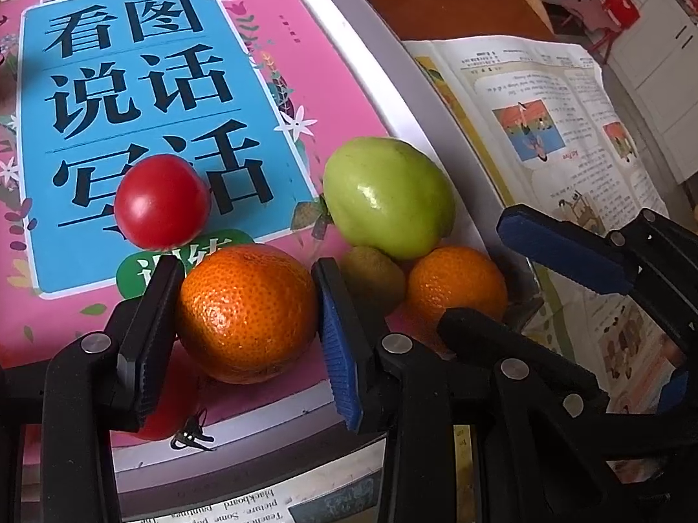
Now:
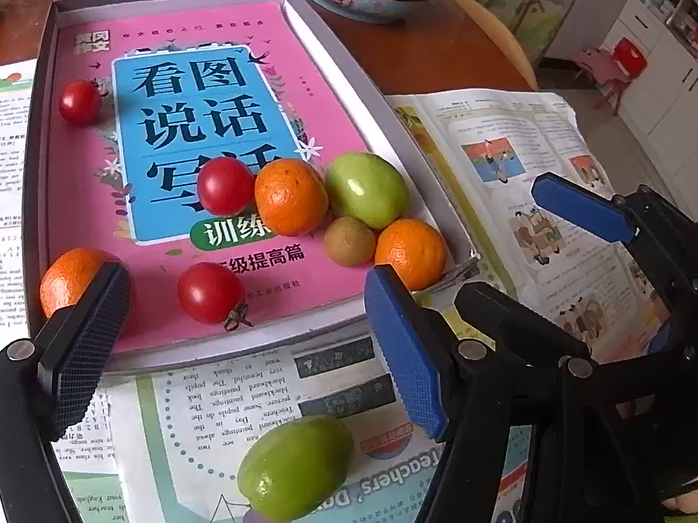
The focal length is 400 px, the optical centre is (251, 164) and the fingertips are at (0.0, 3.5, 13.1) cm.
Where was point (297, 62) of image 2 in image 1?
out of view
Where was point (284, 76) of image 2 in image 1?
[258, 16]
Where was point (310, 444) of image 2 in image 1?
out of view
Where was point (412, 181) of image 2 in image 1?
[450, 178]
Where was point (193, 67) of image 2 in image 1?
[130, 10]
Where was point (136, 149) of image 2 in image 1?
[39, 140]
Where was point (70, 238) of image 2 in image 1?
out of view
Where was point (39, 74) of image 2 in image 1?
out of view
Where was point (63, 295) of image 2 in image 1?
out of view
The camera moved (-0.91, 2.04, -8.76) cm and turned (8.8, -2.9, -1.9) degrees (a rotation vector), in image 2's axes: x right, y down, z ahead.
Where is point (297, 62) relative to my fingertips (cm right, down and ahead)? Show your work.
Same point in image 1: out of view, so can't triangulate
Estimated depth ≈ 32.4 cm
Right of the camera ≈ 3.9 cm
Down from the camera ≈ -8.5 cm
From the fingertips = (right, down, depth) − fingertips = (3.9, -8.5, 32.4) − (0.0, 3.5, 13.1) = (3.9, -12.0, 19.3) cm
Is that point where the fingertips would close? no
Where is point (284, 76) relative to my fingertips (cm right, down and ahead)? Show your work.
Same point in image 1: (258, 16)
Lens distortion: small
Corrected for the turn = (258, 16) rotated by (-8.8, 2.9, 1.9) degrees = (281, 83)
Shift in y = 83 − 76 = 7 px, too small to triangulate
Estimated depth ≈ 31.0 cm
Right of the camera = (x − centre x) × depth ÷ focal length = (284 − 251) × 31.0 ÷ 400 = 2.6 cm
Down from the camera = (y − centre y) × depth ÷ focal length = (76 − 164) × 31.0 ÷ 400 = -6.8 cm
From the fingertips = (right, down, depth) − fingertips = (2.6, -6.8, 31.0) − (0.0, 3.5, 13.1) = (2.6, -10.3, 17.9) cm
Is that point where the fingertips would close? no
